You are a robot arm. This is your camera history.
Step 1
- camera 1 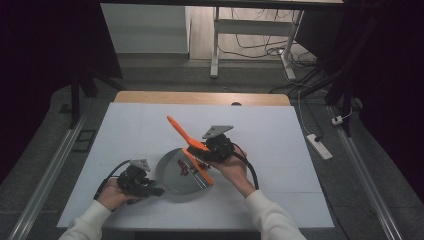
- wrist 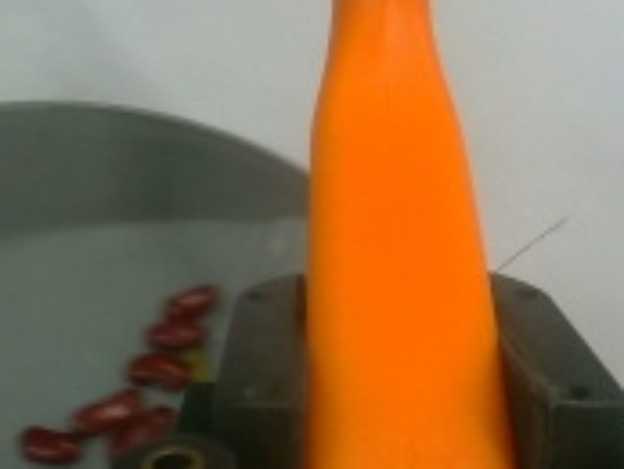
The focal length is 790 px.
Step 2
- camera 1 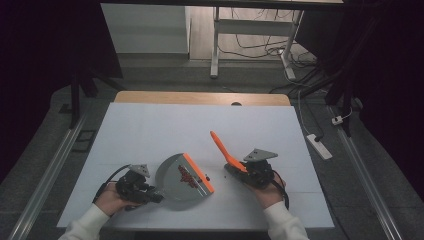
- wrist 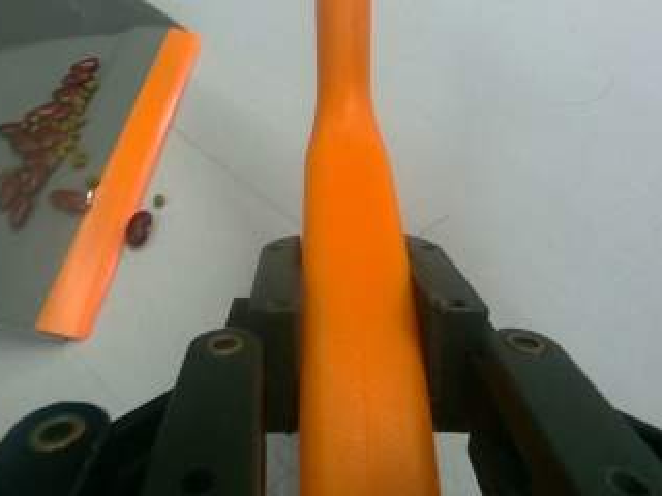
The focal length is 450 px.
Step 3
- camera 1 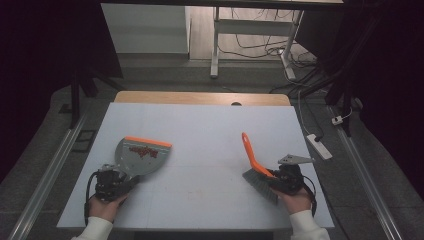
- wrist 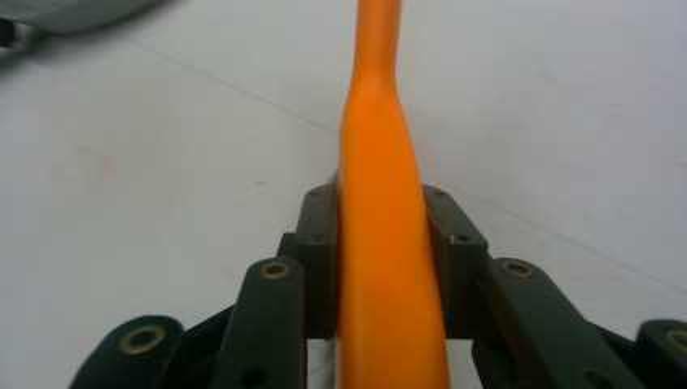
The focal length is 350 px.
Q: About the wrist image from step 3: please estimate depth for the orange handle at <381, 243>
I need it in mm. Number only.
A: 84
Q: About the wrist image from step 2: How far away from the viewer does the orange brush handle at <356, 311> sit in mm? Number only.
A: 85
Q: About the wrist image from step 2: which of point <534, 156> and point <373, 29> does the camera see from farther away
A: point <373, 29>
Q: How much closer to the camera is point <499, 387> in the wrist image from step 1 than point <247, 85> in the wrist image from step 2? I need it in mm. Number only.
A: 138
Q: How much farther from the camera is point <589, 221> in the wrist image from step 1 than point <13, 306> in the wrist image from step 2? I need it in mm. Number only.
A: 69
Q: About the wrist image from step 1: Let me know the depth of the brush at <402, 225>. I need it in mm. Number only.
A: 102
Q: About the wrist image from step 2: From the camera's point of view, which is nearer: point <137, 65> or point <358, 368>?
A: point <358, 368>
